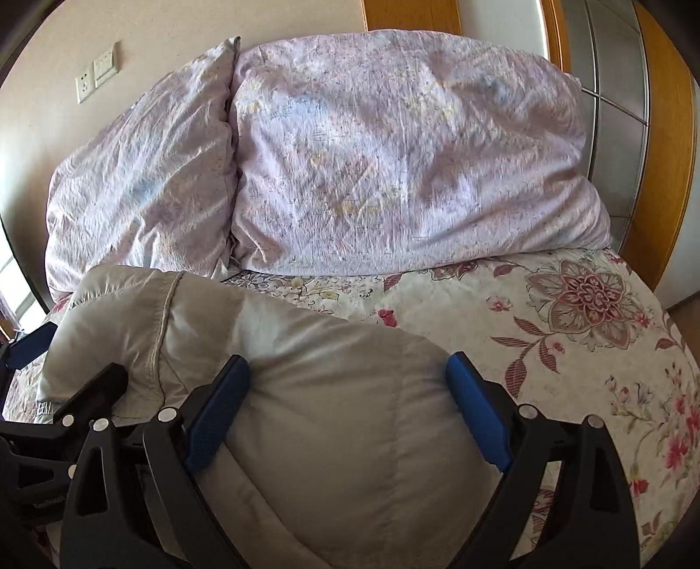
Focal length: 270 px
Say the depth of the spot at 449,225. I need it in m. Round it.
About 0.28 metres.

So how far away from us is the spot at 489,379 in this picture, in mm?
About 183 millimetres.

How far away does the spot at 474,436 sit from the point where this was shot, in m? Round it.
About 0.08 metres.

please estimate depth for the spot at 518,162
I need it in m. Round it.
About 0.25 metres.

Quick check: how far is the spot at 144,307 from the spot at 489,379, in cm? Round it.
About 24 centimetres.

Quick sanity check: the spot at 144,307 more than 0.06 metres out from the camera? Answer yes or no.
Yes.

